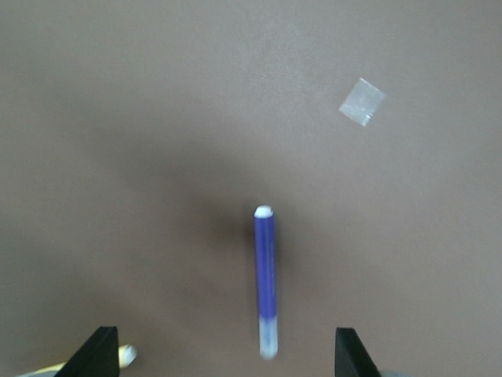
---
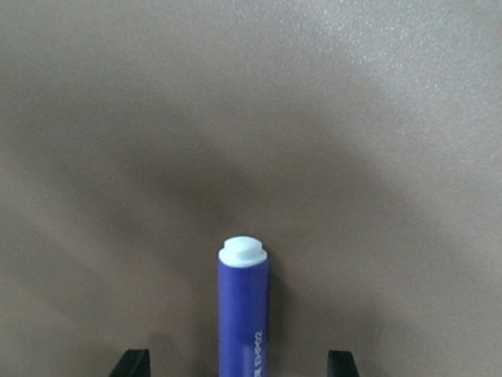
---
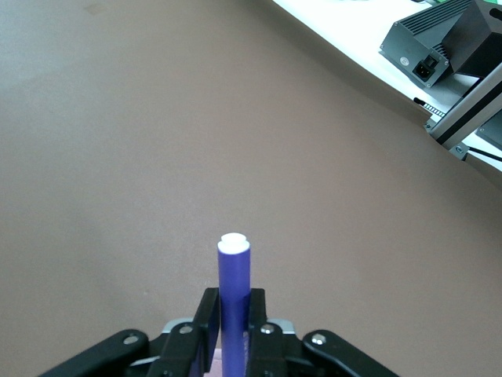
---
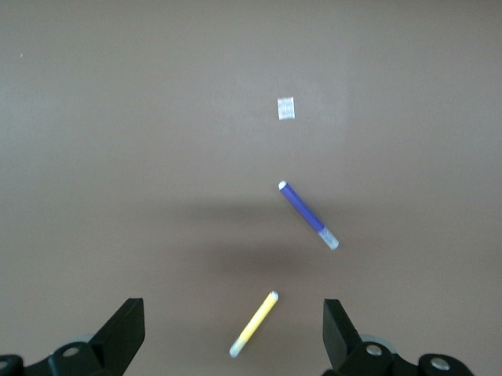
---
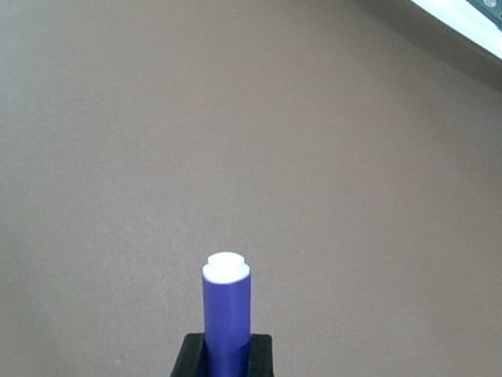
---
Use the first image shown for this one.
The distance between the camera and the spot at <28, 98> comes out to 297 mm.
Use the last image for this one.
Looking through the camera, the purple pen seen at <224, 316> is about 142 mm away.
